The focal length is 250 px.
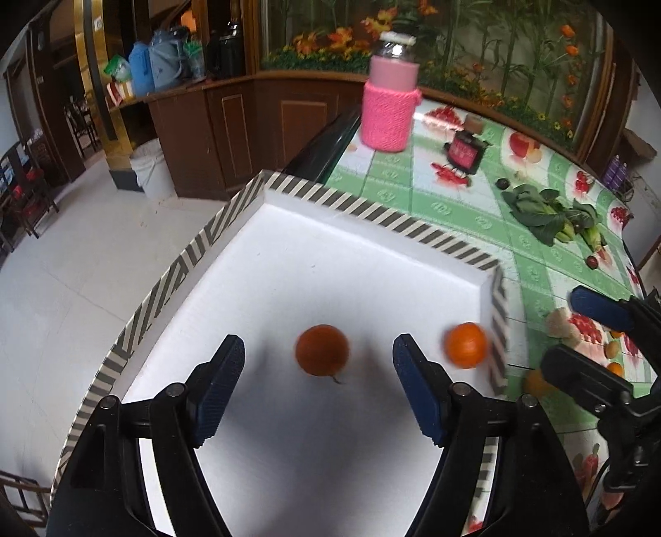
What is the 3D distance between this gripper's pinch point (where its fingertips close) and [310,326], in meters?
0.037

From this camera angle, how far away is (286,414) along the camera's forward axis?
13.2 cm

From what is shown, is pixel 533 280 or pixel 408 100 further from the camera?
pixel 408 100

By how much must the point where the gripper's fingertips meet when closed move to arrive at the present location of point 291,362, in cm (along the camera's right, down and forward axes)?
(-1.6, 2.2, 2.2)

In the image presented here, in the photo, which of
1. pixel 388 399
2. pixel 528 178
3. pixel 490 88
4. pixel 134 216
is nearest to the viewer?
pixel 388 399

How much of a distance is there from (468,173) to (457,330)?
11.86 inches

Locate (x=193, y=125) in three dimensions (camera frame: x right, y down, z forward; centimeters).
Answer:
(-64.0, -74.6, 103.5)

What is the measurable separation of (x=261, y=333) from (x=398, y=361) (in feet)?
0.299

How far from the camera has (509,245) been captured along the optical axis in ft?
0.782

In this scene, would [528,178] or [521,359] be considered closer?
[521,359]

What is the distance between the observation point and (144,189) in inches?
54.89

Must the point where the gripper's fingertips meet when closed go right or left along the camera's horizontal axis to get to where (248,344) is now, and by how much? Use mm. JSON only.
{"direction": "left", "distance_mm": 45}

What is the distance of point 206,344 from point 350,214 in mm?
148

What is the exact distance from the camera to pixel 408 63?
23.8 cm

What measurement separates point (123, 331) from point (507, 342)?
0.787 feet

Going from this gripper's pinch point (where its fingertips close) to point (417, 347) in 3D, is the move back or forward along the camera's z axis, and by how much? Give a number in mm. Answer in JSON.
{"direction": "back", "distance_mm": 31}

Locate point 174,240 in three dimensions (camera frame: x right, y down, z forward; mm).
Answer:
(-795, -170, 1241)

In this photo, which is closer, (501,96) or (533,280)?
(533,280)

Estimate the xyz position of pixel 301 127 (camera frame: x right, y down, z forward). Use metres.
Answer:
(-0.085, -0.724, 1.136)

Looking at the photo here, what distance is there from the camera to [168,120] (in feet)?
3.337

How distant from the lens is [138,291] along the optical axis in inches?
41.00

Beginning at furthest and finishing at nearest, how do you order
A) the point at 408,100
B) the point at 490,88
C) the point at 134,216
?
the point at 134,216
the point at 490,88
the point at 408,100

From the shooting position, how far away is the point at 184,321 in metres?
0.157

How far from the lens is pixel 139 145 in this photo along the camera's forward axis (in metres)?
1.337

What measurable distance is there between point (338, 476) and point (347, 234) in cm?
18.3

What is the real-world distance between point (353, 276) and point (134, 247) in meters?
1.510

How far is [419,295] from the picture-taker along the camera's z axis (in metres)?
0.189
